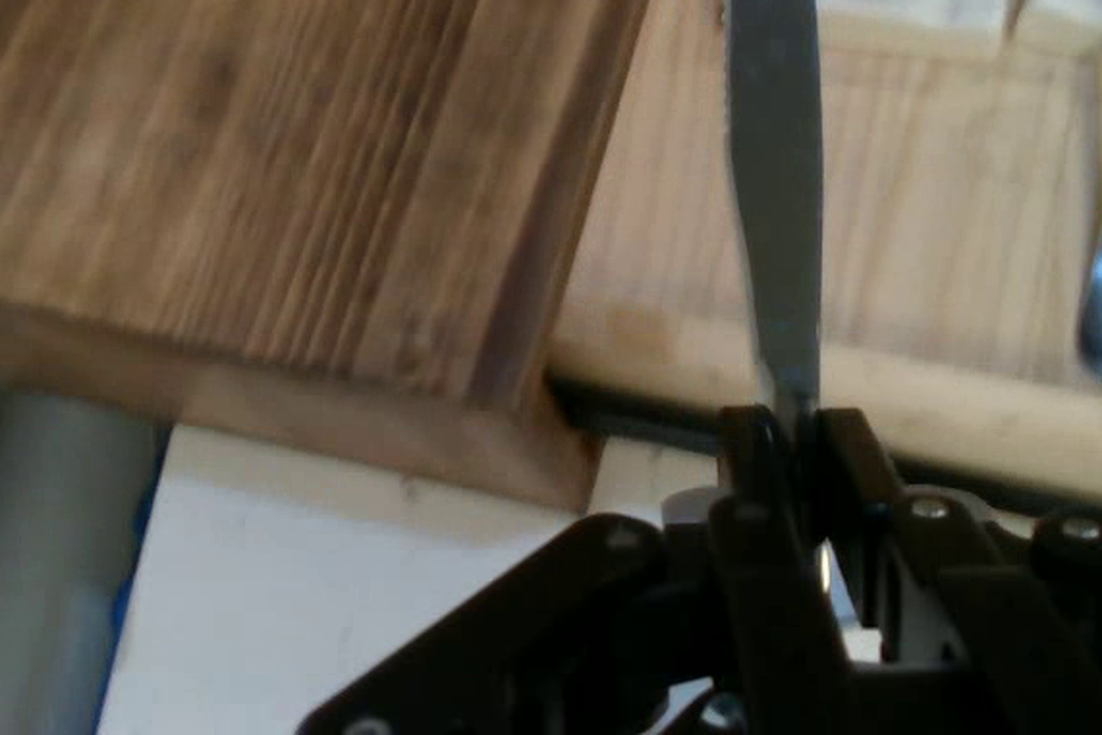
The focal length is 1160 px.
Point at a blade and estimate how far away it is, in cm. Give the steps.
Pixel: (771, 29)
Edge pixels: (731, 118), (819, 115)
Span in pixels = sqrt((819 - 731)^2 + (118 - 115)^2) = 88 px
Actual span: about 1.3 cm
Depth = focal length * actual span / span in pixels = 1160 * 1.3 / 88 = 17.1 cm
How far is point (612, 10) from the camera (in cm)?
35.7
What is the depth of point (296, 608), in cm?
43.6
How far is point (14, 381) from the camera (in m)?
0.474
